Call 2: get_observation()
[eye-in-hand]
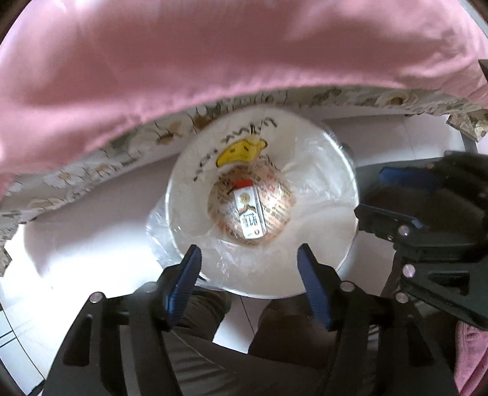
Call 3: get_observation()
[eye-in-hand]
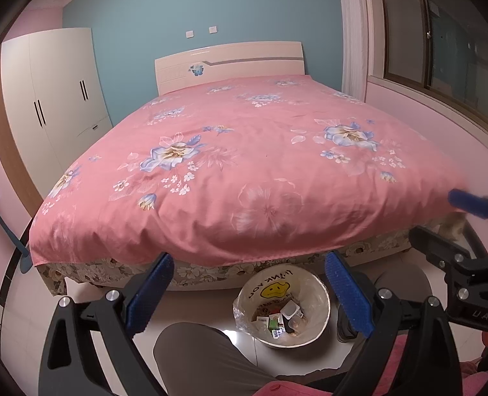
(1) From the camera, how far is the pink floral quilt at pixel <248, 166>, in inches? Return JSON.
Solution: {"value_in": 18.9}
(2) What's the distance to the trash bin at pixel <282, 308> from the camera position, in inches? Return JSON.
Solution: {"value_in": 25.9}
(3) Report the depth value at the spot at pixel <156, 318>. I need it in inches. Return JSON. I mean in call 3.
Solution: {"value_in": 26.9}
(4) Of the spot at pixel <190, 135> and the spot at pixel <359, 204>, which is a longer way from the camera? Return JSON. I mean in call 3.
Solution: {"value": "spot at pixel <190, 135>"}
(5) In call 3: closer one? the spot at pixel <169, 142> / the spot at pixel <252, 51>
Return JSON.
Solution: {"value": "spot at pixel <169, 142>"}
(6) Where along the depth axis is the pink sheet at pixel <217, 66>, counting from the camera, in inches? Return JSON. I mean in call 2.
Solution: {"value_in": 3.8}
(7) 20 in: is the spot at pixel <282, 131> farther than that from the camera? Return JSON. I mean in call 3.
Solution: {"value": true}
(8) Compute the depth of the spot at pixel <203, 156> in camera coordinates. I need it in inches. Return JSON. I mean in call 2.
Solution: {"value_in": 11.1}
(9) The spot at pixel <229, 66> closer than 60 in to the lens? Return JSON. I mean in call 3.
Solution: {"value": false}
